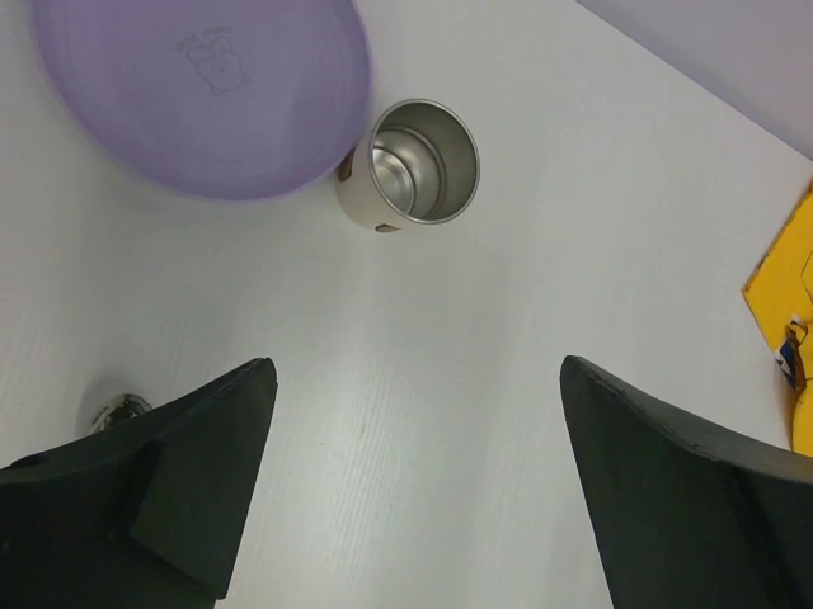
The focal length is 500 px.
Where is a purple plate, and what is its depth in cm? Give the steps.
Position in the image: (192, 88)
Opposite edges: (62, 100), (370, 100)
Apparent size = 370 - 62 = 308 px
True size ≈ 18.7 cm
Depth = focal length * true size / apparent size = 500 * 18.7 / 308 = 30.4 cm
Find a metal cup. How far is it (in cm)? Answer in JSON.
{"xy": [419, 159], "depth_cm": 36.7}
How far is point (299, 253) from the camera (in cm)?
35.2
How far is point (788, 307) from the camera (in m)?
0.623
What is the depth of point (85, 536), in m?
0.066
